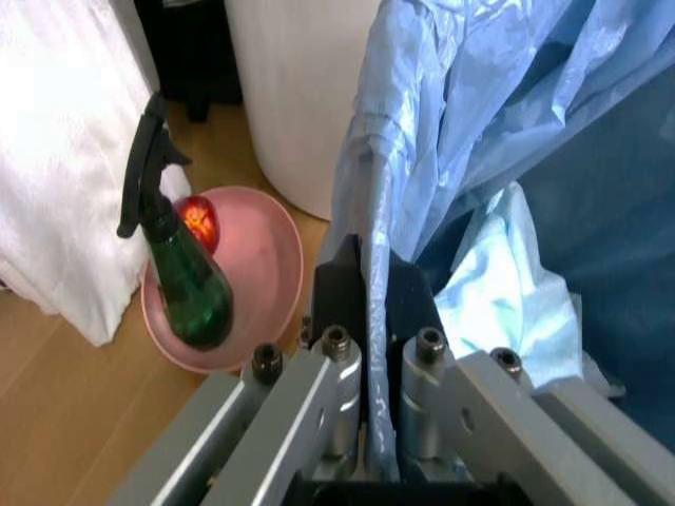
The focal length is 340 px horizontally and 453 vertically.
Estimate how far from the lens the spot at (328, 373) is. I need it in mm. In this image, the depth of the spot at (328, 373) is roughly 83 millimeters.
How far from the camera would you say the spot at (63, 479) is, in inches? In this image, the depth of the spot at (63, 479) is roughly 15.9 inches.
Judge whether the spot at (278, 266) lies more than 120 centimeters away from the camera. no
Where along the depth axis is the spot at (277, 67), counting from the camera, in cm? Relative to the camera, the spot at (277, 67) sits at a depth of 41.6 centimeters.
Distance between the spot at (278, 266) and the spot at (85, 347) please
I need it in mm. A string stretched from the spot at (278, 266) to the spot at (85, 347) would measure 276 millimeters.
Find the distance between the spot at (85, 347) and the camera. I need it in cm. Relative to the camera, the spot at (85, 347) sits at a depth of 46.9 centimeters.
